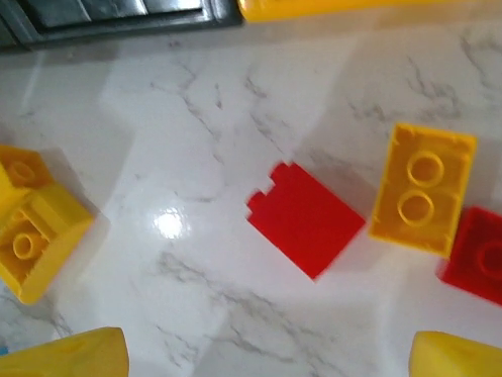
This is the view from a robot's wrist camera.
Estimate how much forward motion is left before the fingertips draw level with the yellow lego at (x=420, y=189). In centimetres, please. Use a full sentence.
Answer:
Along where the gripper points, the separation between its tips and the yellow lego at (x=420, y=189) is 7.7 cm.
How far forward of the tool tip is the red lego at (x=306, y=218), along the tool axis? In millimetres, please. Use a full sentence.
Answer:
Measured along the approach axis, the fingertips are short of the red lego at (x=306, y=218) by 72 mm.
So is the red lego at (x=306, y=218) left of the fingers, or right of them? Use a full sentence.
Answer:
Relative to the end effector, the red lego at (x=306, y=218) falls on the right.
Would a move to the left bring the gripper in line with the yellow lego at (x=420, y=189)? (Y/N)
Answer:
N
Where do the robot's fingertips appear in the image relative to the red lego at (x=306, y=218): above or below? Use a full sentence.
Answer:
The robot's fingertips appear below the red lego at (x=306, y=218) in the image.
